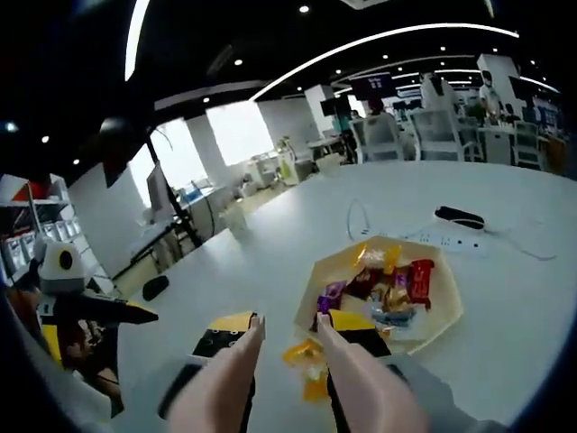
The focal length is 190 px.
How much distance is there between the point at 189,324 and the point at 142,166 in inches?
173.34

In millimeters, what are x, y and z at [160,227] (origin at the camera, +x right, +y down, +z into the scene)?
(-543, 18, 655)

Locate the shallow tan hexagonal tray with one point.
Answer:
(446,327)

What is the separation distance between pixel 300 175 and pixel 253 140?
85.84 inches

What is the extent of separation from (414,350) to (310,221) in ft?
1.347

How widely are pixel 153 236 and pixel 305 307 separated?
66.5 centimetres

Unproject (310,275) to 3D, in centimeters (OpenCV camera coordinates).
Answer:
(2.7, 7.6, 27.0)

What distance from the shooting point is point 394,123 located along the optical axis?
1.507 meters

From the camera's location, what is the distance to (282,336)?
22.1cm

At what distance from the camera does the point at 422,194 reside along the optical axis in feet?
1.393

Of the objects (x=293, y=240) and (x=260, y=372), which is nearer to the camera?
(x=260, y=372)

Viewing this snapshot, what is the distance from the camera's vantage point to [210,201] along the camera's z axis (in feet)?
6.857

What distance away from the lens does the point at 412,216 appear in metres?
0.359

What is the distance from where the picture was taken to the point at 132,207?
302.9 cm

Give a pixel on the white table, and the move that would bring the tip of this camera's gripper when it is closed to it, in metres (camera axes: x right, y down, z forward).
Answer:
[270, 271], offset (-0.055, 0.038, 0.239)

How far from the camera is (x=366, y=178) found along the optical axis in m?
0.685

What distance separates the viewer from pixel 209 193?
2.080 metres

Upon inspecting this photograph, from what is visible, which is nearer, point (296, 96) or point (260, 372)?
point (260, 372)

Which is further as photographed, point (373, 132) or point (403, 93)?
point (403, 93)
